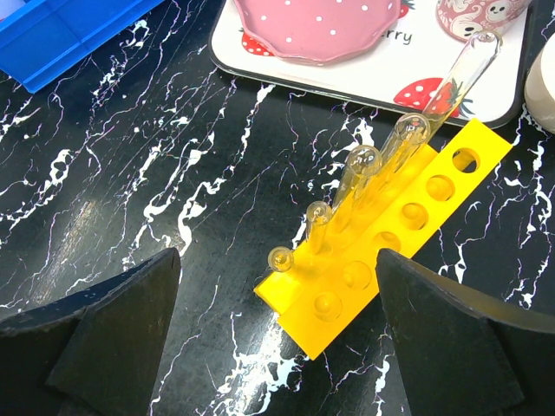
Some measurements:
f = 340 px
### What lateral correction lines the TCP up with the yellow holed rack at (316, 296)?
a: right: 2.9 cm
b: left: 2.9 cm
a: right: 2.9 cm

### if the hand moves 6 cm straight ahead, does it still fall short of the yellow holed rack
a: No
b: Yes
a: No

